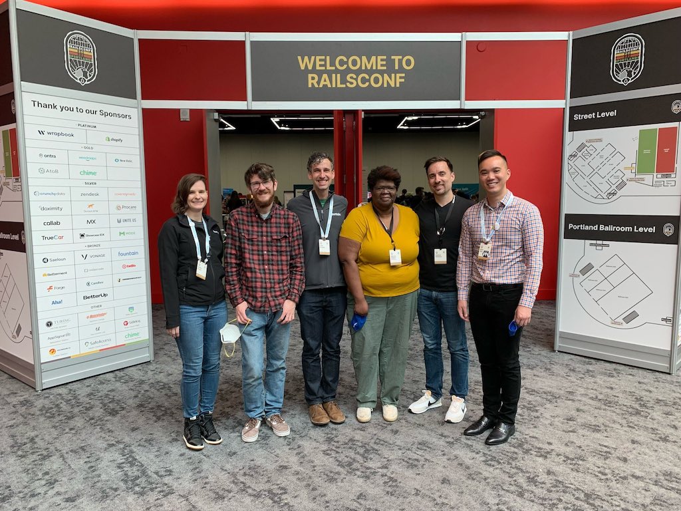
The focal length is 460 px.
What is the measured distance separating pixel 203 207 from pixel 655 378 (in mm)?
3472

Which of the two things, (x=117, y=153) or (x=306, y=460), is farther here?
(x=117, y=153)

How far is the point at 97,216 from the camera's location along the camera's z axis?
3602 mm

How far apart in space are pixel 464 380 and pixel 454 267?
0.72 meters

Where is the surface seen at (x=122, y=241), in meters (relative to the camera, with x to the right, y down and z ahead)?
(-1.77, -0.12, 3.76)

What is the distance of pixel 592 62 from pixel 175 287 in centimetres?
370

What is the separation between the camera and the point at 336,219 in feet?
8.80

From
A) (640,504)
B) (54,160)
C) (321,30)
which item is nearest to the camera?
(640,504)

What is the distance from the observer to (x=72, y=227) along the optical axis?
3459 mm

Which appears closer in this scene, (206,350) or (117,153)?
(206,350)

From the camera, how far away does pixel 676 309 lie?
11.6 ft

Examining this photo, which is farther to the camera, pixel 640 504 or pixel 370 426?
pixel 370 426

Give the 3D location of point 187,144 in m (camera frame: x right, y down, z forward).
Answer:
(-1.92, -1.40, 5.84)

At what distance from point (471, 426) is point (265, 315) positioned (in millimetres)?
1339

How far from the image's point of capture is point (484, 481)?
2191 millimetres

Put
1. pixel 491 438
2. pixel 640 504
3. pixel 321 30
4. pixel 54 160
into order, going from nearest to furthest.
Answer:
pixel 640 504, pixel 491 438, pixel 54 160, pixel 321 30

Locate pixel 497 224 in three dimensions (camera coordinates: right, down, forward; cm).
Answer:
(82, -16, 242)

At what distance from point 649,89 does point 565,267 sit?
5.00 ft

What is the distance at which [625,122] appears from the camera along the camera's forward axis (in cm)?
370

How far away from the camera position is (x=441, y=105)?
12.6ft

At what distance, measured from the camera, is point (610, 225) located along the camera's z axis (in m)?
3.82

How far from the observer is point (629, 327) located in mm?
3762

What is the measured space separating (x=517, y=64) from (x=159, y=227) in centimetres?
450
